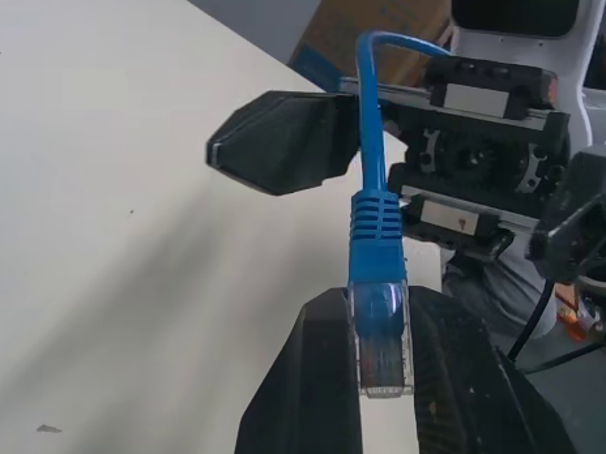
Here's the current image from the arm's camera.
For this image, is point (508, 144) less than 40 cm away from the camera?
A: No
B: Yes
B
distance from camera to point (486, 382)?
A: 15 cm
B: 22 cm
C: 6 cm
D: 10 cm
C
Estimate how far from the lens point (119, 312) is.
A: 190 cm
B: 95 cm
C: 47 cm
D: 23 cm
D
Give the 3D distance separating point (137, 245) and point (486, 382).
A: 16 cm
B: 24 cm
B
